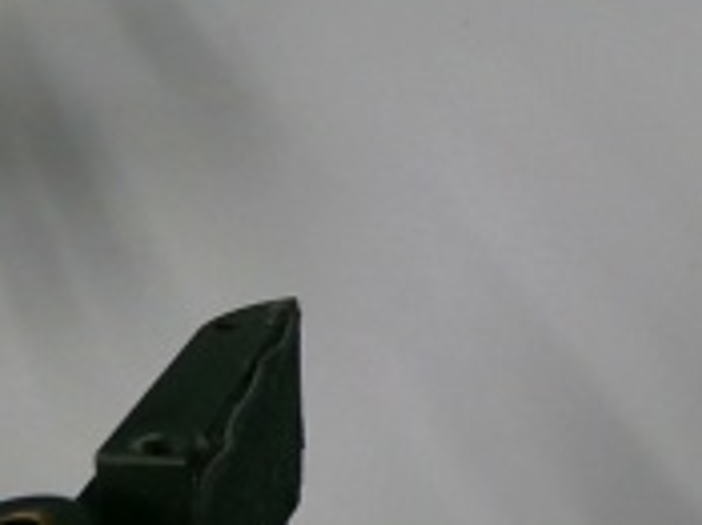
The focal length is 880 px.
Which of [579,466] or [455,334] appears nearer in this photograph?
[579,466]

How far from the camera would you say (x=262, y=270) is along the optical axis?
274 millimetres

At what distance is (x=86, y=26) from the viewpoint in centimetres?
37.2

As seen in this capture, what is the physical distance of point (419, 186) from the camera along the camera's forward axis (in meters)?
0.275

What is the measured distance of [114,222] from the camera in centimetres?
30.4

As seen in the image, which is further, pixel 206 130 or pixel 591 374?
pixel 206 130

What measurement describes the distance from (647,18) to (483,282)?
117mm

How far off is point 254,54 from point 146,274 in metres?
0.099

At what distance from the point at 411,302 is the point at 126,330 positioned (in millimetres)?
89

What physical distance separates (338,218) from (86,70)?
14.0 centimetres

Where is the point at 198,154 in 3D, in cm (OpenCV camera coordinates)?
(-5.1, -3.7, 31.2)

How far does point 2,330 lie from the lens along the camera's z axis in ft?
0.949

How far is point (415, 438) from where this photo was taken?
0.226m

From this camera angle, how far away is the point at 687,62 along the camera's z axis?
0.273m

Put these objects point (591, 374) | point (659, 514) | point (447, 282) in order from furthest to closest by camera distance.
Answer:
point (447, 282) → point (591, 374) → point (659, 514)

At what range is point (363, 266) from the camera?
0.864 ft

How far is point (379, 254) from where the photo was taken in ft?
0.866

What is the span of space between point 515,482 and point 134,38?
0.791 feet

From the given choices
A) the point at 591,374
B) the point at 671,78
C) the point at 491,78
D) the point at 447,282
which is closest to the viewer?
the point at 591,374

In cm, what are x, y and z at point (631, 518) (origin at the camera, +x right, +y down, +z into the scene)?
(6.6, 6.0, 19.7)

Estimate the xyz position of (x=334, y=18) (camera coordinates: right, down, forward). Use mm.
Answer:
(-5, -92, 335)

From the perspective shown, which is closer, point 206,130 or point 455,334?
point 455,334

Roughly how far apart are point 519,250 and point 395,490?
0.257 feet
